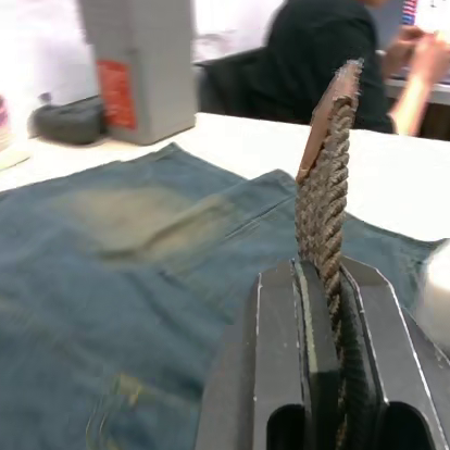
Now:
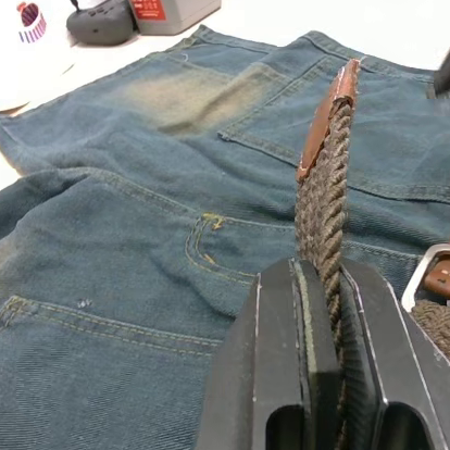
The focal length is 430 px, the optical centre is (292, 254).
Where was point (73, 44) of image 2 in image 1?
[33, 136]
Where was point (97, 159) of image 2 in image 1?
[10, 287]
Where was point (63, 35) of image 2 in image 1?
[24, 127]
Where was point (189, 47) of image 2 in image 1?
[155, 161]
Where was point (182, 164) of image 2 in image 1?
[110, 305]
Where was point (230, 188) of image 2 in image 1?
[159, 347]
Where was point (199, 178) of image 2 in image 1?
[126, 328]
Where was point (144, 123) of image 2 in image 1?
[81, 243]
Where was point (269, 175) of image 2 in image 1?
[206, 335]
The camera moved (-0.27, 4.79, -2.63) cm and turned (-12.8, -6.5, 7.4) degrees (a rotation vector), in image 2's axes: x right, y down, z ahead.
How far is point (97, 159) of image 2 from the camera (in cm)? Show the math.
Match in image 1: (10, 287)
Lens distortion: small
Corrected for the turn = (10, 287) rotated by (12.8, 6.5, -7.4) degrees = (75, 223)
Parallax in y = 223 − 159 = 64 px
Pixels from centre = 223 − 254 = -31 px
Depth = (focal length × move down − pixels from centre × move ahead) ÷ parallax = (430 × 4.79 − (-31) × (-2.63)) ÷ 64 = (2059.7 − 81.53) ÷ 64 = 1978.17 ÷ 64 = 30.9 cm
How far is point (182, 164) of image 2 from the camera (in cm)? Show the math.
Match in image 1: (110, 305)
Lens distortion: small
Corrected for the turn = (110, 305) rotated by (12.8, 6.5, -7.4) degrees = (168, 228)
Parallax in y = 228 − 164 = 64 px
Pixels from centre = 228 − 254 = -26 px
Depth = (focal length × move down − pixels from centre × move ahead) ÷ parallax = (430 × 4.79 − (-26) × (-2.63)) ÷ 64 = (2059.7 − 68.38) ÷ 64 = 1991.32 ÷ 64 = 31.1 cm
